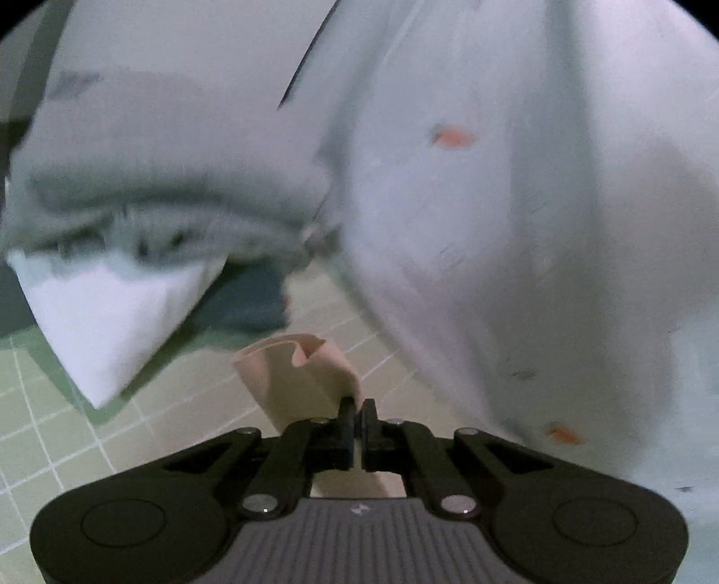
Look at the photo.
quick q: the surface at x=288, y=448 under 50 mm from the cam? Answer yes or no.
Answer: no
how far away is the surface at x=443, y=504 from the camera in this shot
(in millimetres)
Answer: It's 56 mm away.
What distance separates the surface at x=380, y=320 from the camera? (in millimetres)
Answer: It's 496 mm away.
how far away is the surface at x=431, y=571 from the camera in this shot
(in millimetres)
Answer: Maybe 41 mm.
